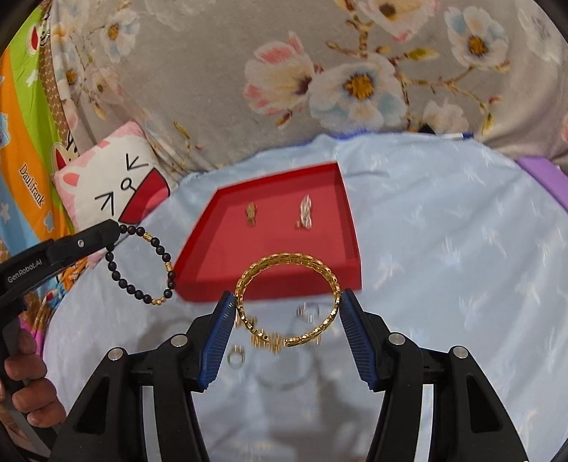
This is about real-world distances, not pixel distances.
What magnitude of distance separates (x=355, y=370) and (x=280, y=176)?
340 millimetres

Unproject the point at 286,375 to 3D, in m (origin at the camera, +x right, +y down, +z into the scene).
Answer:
(0.001, 0.138, 0.188)

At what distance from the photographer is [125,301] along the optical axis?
332mm

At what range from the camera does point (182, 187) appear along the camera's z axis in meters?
0.604

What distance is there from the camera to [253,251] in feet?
1.122

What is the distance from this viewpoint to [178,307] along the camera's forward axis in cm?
29.4

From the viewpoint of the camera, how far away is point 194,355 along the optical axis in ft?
0.213

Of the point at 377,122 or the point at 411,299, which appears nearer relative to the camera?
the point at 411,299

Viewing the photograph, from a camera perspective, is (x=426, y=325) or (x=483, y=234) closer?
(x=426, y=325)

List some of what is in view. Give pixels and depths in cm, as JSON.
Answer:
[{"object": "red tray", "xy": [279, 227], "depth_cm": 36.8}]

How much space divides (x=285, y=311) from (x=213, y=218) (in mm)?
239

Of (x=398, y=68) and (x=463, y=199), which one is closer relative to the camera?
(x=463, y=199)

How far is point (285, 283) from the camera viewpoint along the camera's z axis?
0.238 meters

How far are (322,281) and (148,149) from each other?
2.202 ft

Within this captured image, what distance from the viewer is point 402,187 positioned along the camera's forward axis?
0.346 meters

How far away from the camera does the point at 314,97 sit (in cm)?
45.1

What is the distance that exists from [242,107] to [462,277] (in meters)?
0.552

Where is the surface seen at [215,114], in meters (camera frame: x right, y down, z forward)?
(-0.177, -0.299, 0.514)
